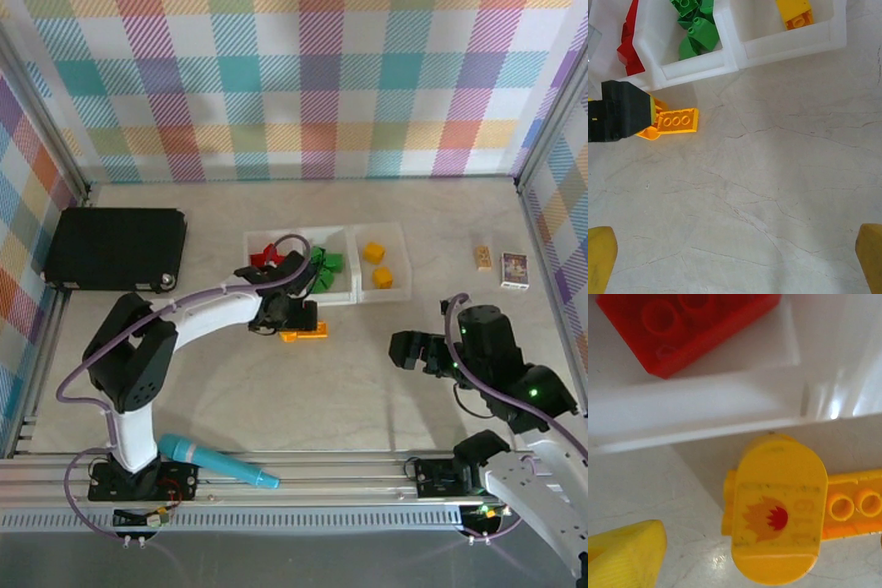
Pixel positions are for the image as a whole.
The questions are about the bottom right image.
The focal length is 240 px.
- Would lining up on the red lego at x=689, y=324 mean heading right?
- no
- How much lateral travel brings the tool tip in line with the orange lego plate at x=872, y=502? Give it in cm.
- right: 5cm
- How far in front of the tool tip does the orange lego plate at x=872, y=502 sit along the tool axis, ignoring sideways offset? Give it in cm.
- 3cm
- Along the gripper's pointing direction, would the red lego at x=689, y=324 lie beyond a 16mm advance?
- yes
